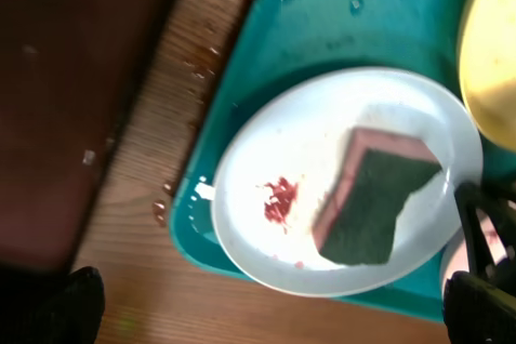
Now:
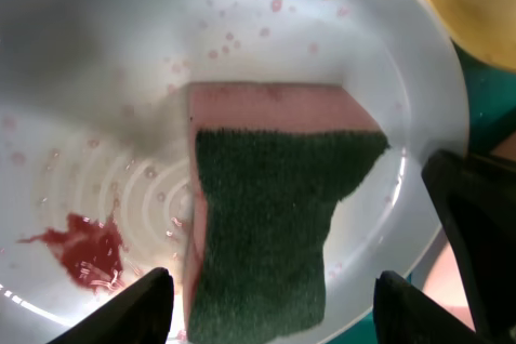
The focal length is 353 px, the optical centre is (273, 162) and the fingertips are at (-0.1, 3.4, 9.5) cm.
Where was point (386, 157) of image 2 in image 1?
[437, 180]
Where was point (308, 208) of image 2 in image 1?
[399, 192]
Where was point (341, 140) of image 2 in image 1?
[423, 163]
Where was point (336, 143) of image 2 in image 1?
[421, 164]
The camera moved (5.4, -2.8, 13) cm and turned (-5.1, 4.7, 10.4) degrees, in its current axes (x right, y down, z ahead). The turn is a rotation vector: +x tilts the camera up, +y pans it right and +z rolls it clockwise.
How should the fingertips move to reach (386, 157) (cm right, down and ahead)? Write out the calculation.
In image 1: (437, 180)
Lens distortion: small
Corrected for the turn = (437, 180) rotated by (5.1, -4.7, -10.4) degrees = (401, 122)
Disparity in y = 122 − 157 = -35 px
Pixels from centre = 122 − 162 = -40 px
Depth = (focal length × move down − pixels from centre × move ahead) ÷ disparity = (353 × (-2.8) − (-40) × 13) ÷ (-35) = (-988.4 − (-520)) ÷ (-35) = -468.4 ÷ (-35) = 13.4 cm
Right of the camera = (x − centre x) × depth ÷ focal length = (386 − 273) × 13.4 ÷ 353 = 4.3 cm
Down from the camera = (y − centre y) × depth ÷ focal length = (157 − 162) × 13.4 ÷ 353 = -0.2 cm
Offset = (right, down, depth) − fingertips = (4.3, -0.2, 13.4) − (-0.1, 3.4, 9.5) = (4.4, -3.6, 3.9) cm
Would the fingertips close on that exact spot? no
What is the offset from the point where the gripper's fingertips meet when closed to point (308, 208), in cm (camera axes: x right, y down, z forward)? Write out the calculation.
In image 1: (399, 192)
Lens distortion: small
Corrected for the turn = (399, 192) rotated by (5.1, -4.7, -10.4) degrees = (368, 140)
Disparity in y = 140 − 208 = -68 px
Pixels from centre = 140 − 162 = -22 px
Depth = (focal length × move down − pixels from centre × move ahead) ÷ disparity = (353 × (-2.8) − (-22) × 13) ÷ (-68) = (-988.4 − (-286)) ÷ (-68) = -702.4 ÷ (-68) = 10.3 cm
Right of the camera = (x − centre x) × depth ÷ focal length = (308 − 273) × 10.3 ÷ 353 = 1.0 cm
Down from the camera = (y − centre y) × depth ÷ focal length = (208 − 162) × 10.3 ÷ 353 = 1.3 cm
Offset = (right, down, depth) − fingertips = (1.0, 1.3, 10.3) − (-0.1, 3.4, 9.5) = (1.1, -2.1, 0.8) cm
Would the fingertips close on that exact spot? no
